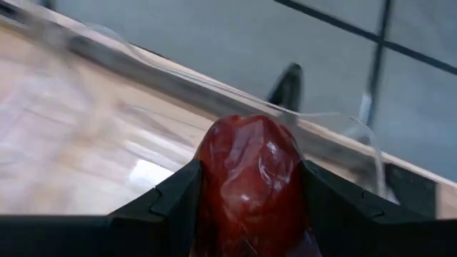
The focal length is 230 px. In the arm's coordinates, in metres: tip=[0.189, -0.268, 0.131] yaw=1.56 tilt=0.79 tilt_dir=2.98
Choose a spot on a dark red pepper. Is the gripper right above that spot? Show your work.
Dark red pepper: at (253, 220)
Where the gripper would land: (251, 169)
Error right in the picture ≈ -0.005 m
Error up in the picture ≈ -0.023 m
Picture right, in the arm's axes = (cos(yaw), sin(yaw)) = (cos(1.56), sin(1.56)) = (0.011, 1.000)
Picture up, in the arm's axes = (-sin(yaw), cos(yaw)) = (-1.000, 0.011)
Move = error right × picture right + error up × picture up = -0.005 × (0.011, 1.000) + (-0.023) × (-1.000, 0.011) = (0.023, -0.005) m
New position = tip + move = (0.189, -0.268) + (0.023, -0.005) = (0.212, -0.273) m
Distance to move = √(0.023² + (-0.005)²) = 0.024 m
Lined up (within 0.02 m)? 0.024 ≥ 0.02, so no
